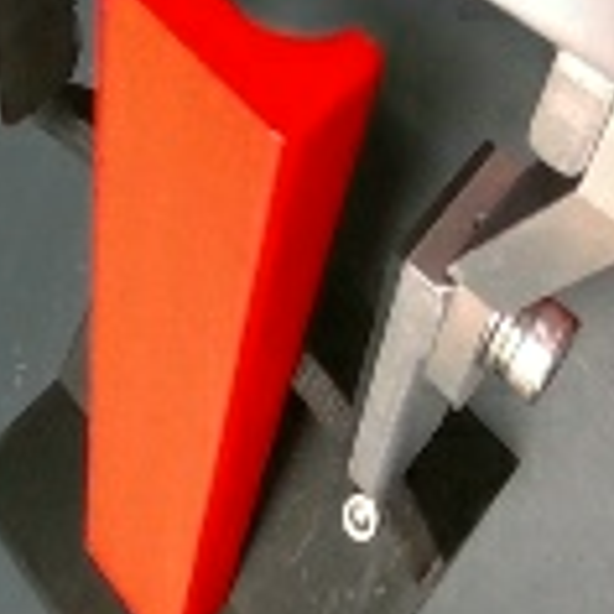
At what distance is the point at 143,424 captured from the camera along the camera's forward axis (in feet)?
0.569

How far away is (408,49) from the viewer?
220 millimetres

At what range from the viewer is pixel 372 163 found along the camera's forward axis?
22.4 cm

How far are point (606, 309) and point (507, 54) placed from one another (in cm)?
5.1

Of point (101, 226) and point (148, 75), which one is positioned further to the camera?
point (101, 226)

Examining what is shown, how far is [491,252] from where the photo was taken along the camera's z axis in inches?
4.62

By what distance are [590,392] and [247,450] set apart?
3.39 inches

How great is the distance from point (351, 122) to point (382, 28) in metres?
0.105

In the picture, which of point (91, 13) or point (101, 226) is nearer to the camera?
point (101, 226)

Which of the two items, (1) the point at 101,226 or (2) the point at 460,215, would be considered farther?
(1) the point at 101,226

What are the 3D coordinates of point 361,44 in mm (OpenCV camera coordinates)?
(7, -28, 123)

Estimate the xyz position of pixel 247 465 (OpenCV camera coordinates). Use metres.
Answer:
(-0.013, 0.026, 0.178)

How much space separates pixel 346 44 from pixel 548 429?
11.4 centimetres

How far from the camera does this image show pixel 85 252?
0.260m

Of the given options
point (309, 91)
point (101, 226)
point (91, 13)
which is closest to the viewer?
point (309, 91)

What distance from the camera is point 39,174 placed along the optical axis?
0.266 meters

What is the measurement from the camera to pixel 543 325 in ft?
0.409

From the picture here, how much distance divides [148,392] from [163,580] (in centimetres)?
5.2

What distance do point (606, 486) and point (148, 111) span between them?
0.440 feet

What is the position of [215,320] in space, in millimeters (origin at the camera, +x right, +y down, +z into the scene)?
(-16, 2, 138)

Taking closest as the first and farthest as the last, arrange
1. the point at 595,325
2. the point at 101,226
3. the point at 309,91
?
the point at 309,91 → the point at 101,226 → the point at 595,325

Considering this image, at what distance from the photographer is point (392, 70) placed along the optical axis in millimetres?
221

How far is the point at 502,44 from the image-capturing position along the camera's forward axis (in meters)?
0.211
